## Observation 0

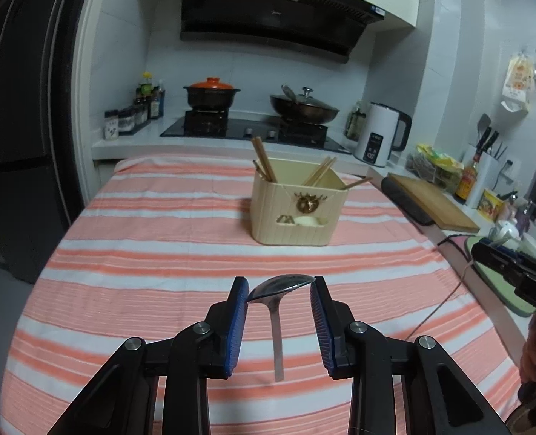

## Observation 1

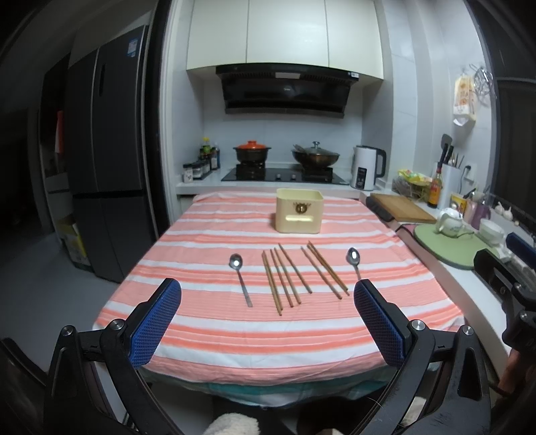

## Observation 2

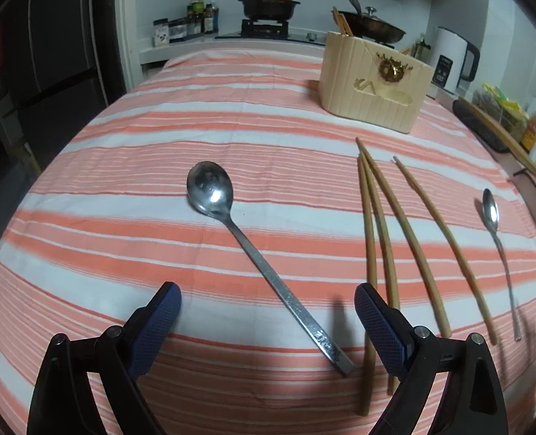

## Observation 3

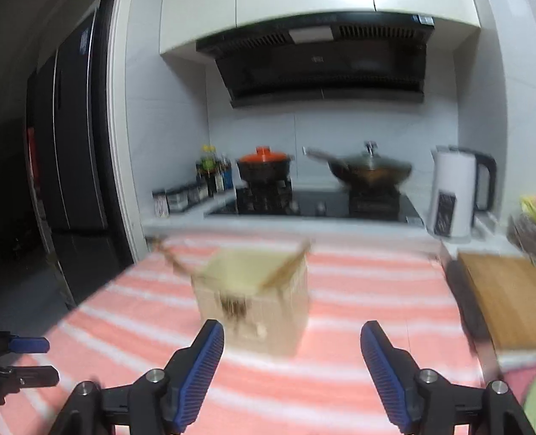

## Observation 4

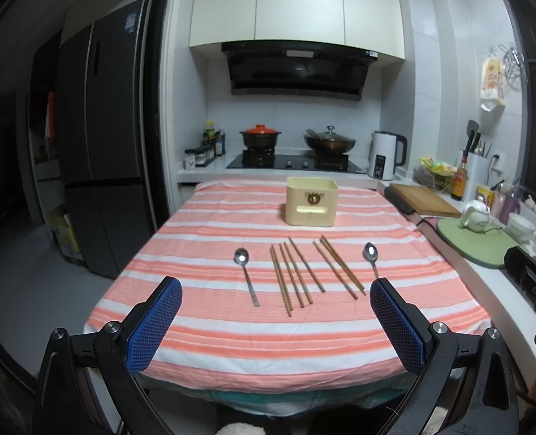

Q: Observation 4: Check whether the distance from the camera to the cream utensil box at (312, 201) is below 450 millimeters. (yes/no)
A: No.
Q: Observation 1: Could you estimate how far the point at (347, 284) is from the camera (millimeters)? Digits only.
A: 465
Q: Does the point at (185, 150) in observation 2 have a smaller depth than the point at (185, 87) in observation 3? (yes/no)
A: Yes.
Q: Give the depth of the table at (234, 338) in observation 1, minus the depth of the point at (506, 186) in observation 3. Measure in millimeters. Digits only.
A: -208
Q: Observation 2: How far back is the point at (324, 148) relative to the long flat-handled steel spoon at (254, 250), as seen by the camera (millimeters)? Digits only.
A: 85
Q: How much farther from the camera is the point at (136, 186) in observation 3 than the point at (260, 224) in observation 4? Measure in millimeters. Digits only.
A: 211
